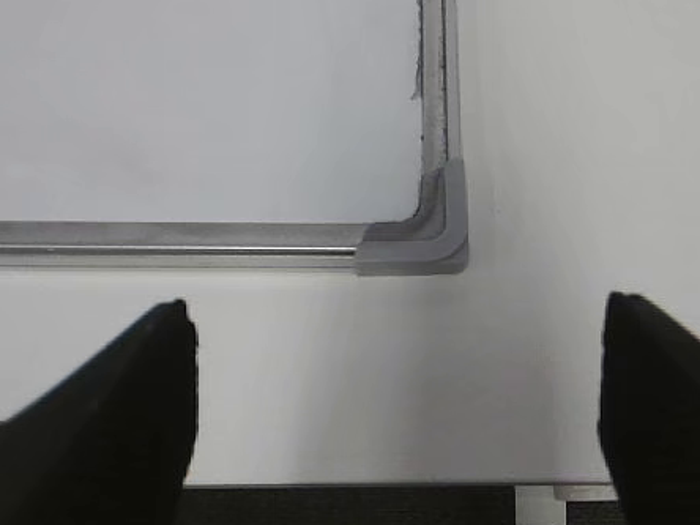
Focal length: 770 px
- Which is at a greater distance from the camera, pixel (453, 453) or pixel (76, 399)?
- Pixel (453, 453).
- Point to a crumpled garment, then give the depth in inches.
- Can't see any crumpled garment.
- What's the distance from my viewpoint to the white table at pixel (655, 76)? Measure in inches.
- Approximately 13.8 in.
